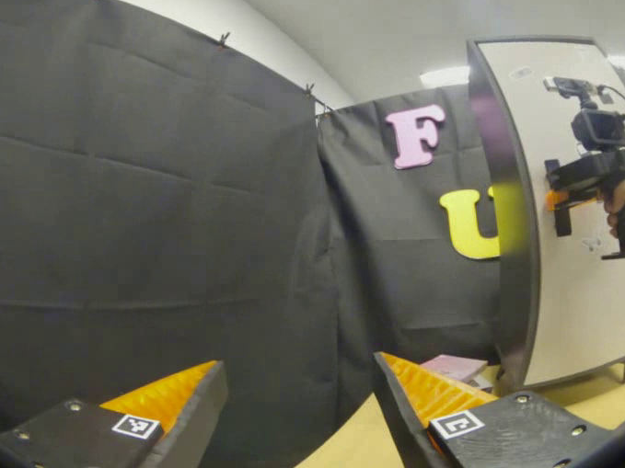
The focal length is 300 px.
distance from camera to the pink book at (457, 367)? ~686 millimeters
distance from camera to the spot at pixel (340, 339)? ~1174 millimeters
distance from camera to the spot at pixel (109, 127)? ~551 millimeters
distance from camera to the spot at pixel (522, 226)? ~466 millimeters
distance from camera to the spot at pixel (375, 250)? ~1194 millimeters
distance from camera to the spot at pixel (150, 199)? ~653 millimeters
